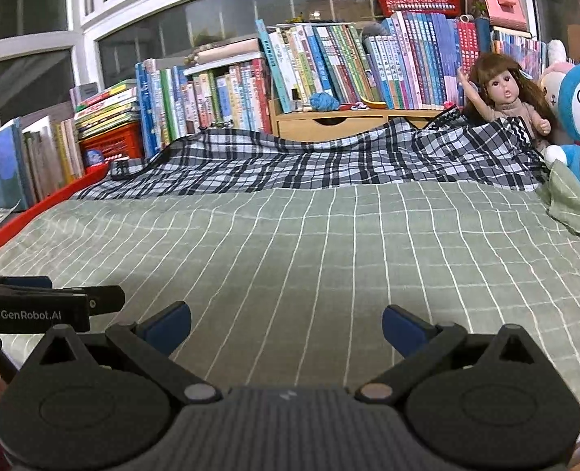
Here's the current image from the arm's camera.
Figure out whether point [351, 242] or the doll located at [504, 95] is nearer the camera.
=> point [351, 242]
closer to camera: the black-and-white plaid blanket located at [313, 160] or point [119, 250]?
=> point [119, 250]
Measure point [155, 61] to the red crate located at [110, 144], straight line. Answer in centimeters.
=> roughly 26.3 centimetres
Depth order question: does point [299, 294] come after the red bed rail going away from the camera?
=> no
